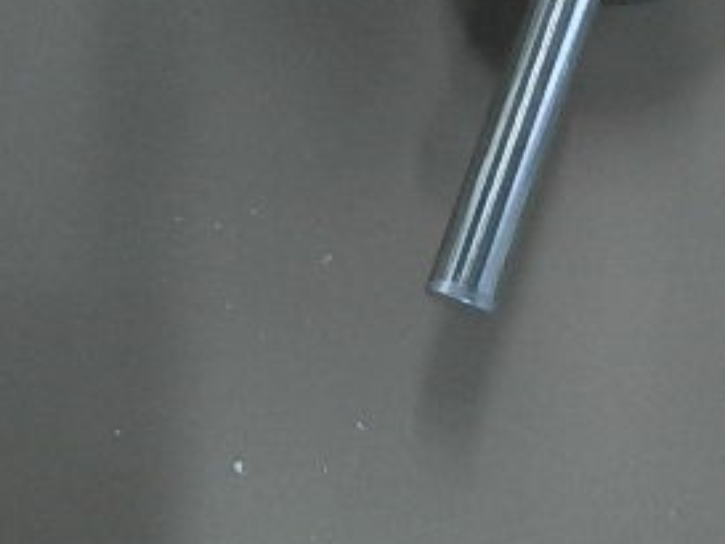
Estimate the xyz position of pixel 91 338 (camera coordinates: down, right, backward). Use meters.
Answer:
(0.019, -0.079, -0.359)

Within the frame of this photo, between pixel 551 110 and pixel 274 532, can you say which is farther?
pixel 274 532

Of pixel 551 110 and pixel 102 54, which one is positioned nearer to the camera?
pixel 551 110

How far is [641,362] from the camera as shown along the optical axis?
36.4 centimetres

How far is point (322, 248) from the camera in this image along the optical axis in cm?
36.2

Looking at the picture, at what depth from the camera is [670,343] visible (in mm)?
364

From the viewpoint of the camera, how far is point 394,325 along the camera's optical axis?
14.26 inches

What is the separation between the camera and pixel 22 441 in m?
0.358

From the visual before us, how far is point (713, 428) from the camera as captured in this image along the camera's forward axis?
0.364m

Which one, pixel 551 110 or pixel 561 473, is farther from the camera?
pixel 561 473

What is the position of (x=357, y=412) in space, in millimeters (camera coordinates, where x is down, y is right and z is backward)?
(41, -2, -361)

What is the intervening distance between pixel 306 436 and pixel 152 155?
0.094 meters

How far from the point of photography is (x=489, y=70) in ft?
1.198

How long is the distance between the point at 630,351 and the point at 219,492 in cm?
12.8

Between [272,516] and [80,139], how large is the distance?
0.406 feet

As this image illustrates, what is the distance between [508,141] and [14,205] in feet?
0.485

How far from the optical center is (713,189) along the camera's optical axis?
36.6cm

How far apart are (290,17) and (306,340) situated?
0.096 m

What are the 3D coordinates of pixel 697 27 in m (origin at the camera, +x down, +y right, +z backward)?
(-0.074, 0.101, -0.367)

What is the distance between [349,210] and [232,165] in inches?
1.45

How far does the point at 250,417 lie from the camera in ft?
1.182
